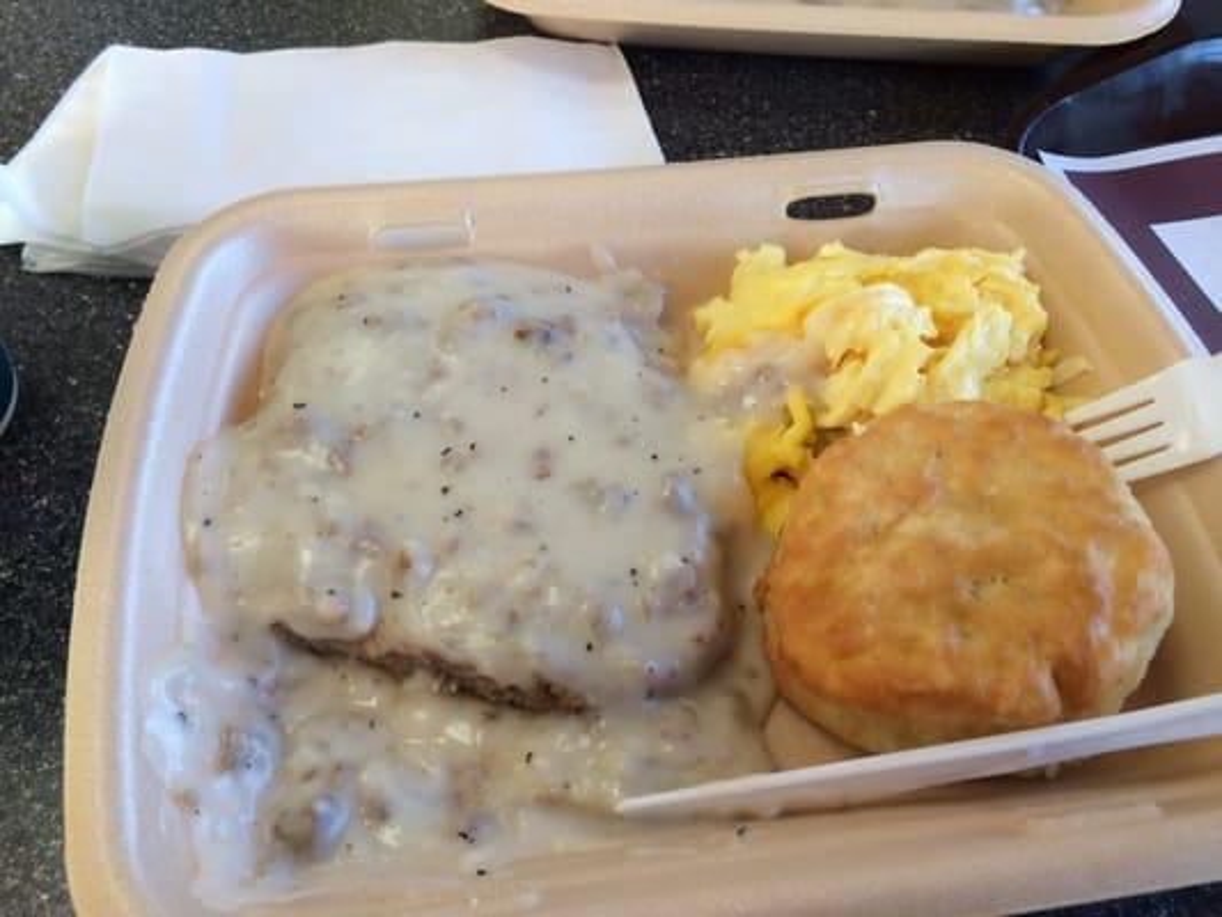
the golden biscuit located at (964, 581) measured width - 82mm
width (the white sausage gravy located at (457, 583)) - 128mm
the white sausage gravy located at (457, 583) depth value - 368mm
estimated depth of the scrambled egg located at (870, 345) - 404mm
